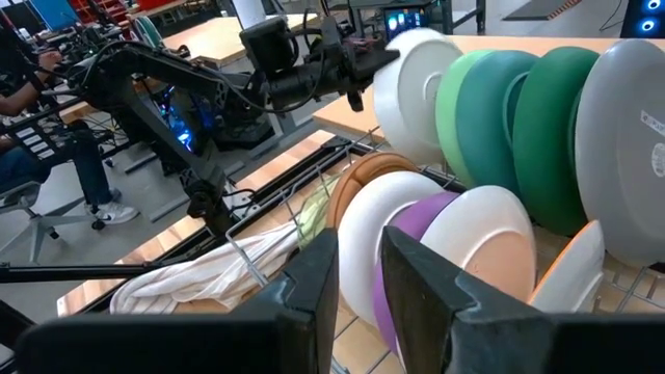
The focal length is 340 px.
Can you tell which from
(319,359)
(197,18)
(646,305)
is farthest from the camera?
(197,18)

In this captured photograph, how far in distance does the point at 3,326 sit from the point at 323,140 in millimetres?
759

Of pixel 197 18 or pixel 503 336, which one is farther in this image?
pixel 197 18

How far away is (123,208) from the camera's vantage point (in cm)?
255.6

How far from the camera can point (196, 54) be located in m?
2.39

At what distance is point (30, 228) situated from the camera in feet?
8.10

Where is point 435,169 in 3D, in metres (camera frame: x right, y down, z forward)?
(0.214, -0.037, 0.708)

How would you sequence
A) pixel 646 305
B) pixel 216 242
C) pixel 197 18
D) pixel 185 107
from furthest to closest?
pixel 197 18, pixel 185 107, pixel 216 242, pixel 646 305

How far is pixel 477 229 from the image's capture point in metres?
0.30

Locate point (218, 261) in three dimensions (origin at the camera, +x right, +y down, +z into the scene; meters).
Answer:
(-0.206, 0.131, 0.599)

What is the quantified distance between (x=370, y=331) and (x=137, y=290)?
1.456 feet

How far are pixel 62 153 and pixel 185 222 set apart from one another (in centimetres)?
190.5

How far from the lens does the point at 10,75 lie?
6.610 ft

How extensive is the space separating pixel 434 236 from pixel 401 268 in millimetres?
216

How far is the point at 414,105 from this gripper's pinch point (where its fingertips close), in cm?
42.9

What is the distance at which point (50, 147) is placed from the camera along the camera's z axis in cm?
208.1

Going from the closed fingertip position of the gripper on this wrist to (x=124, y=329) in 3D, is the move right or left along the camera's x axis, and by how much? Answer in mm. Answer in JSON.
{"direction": "left", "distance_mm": 32}

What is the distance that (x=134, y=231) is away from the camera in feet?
7.80

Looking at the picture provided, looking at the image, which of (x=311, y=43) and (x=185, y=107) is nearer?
(x=311, y=43)

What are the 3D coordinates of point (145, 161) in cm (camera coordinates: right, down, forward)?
(-183.6, -25.5, 326.7)

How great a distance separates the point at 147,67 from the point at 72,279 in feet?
1.27

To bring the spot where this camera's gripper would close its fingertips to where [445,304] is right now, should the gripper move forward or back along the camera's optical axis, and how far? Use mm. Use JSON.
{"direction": "back", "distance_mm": 47}

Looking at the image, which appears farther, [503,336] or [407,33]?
[407,33]

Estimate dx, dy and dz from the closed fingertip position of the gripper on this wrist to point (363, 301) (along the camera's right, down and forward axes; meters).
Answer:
(0.020, 0.101, 0.244)

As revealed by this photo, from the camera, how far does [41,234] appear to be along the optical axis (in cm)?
240.9

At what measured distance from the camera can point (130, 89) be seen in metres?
0.56

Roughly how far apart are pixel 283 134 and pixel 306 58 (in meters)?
2.61
